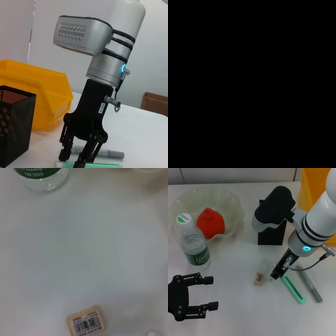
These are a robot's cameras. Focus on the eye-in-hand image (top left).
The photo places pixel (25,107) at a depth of 35 centimetres.
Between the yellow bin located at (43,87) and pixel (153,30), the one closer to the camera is the yellow bin located at (43,87).
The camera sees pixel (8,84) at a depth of 47 centimetres.
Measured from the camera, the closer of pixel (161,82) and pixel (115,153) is pixel (115,153).
